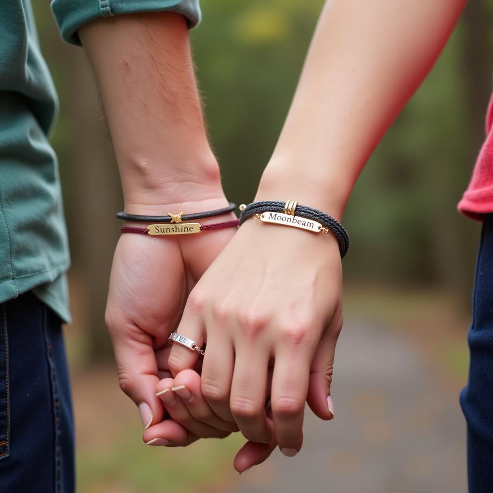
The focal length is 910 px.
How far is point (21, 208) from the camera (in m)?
0.451
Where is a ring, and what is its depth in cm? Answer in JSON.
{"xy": [185, 342], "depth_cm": 45.8}
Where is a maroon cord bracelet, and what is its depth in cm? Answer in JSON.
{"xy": [178, 227], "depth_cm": 51.2}
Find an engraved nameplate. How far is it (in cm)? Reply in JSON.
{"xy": [291, 221], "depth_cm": 44.5}
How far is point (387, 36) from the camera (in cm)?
46.1
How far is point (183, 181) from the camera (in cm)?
52.2
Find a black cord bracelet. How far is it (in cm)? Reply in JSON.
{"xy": [177, 216], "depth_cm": 51.3}
